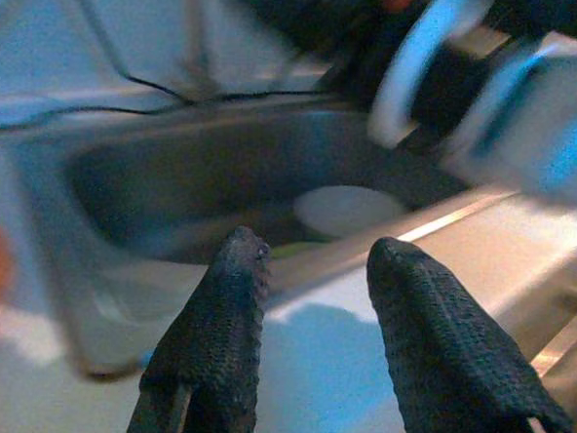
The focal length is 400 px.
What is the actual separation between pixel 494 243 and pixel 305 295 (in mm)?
149

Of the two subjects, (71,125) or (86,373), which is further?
(71,125)

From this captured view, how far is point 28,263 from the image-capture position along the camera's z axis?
23.3cm

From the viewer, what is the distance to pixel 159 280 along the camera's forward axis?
0.222 m

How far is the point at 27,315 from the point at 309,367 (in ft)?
0.470

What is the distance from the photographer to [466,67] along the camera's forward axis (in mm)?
124

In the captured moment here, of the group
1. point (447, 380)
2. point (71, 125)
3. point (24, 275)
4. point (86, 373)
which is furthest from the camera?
point (71, 125)

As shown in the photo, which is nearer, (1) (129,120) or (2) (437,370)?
(2) (437,370)

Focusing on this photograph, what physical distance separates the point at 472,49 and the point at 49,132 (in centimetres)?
46.0

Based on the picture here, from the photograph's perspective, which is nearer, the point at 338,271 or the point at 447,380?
the point at 447,380

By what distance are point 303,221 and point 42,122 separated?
1.164ft

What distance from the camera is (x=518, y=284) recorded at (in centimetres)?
23.9

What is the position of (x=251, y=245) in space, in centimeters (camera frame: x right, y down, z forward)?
(-0.9, 0.7, 9.3)

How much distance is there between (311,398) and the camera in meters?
0.160

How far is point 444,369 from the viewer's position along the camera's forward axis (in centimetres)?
6.0

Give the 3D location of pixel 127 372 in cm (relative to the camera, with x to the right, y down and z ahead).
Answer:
(-6.9, 6.6, 16.5)

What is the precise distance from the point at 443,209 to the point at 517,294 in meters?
0.095

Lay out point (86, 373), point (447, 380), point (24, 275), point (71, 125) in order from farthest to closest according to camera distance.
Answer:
point (71, 125) → point (24, 275) → point (86, 373) → point (447, 380)

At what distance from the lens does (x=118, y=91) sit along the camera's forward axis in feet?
1.769

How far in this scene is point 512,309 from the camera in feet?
0.764

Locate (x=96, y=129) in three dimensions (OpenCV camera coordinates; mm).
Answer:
(-229, -103, 469)

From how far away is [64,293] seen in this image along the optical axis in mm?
210

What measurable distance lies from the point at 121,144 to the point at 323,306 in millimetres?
372
